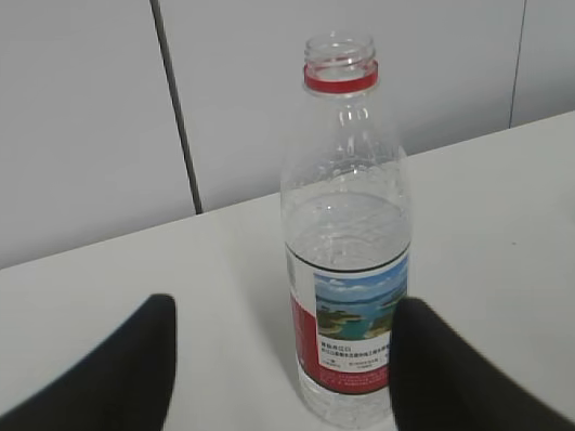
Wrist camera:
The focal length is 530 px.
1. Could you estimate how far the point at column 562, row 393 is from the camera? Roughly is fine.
0.33 m
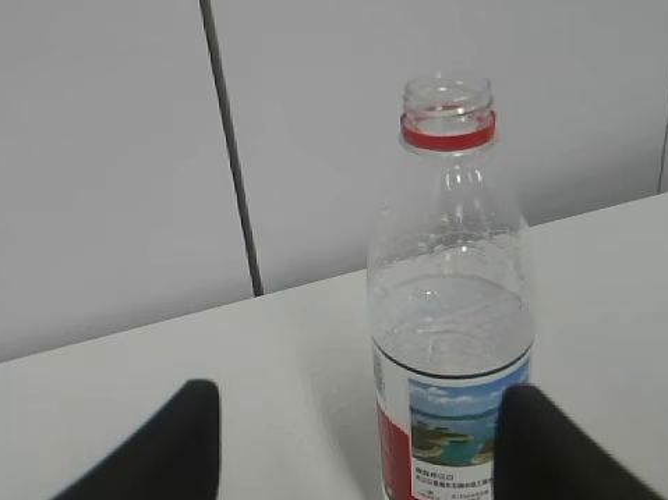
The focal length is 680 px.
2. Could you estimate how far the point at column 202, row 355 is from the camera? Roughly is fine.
0.48 m
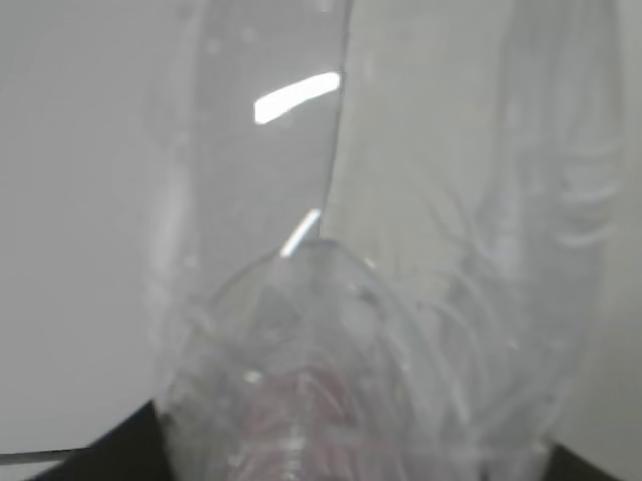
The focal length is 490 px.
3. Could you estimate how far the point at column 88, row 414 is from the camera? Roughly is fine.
0.32 m
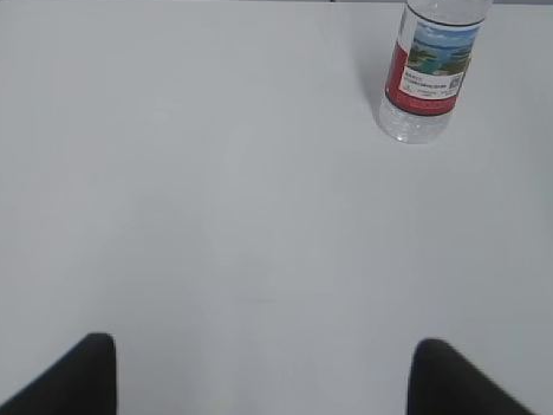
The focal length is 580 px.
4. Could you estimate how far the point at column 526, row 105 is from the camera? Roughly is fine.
0.58 m
